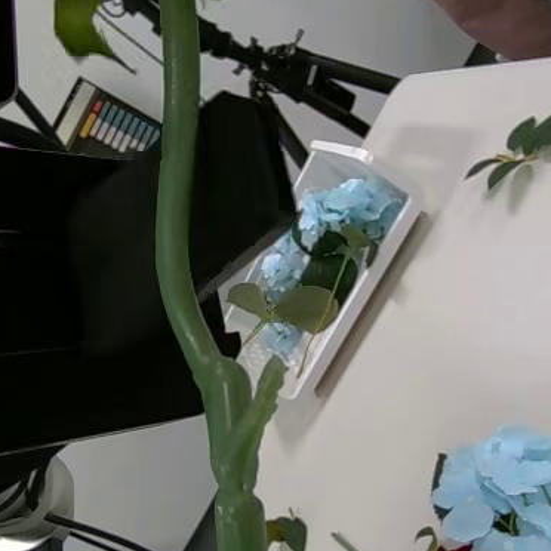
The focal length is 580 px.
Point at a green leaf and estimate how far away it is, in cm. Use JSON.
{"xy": [313, 308], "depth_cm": 90.3}
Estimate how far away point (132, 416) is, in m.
0.13
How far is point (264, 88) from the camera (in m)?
1.23
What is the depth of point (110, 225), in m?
0.13
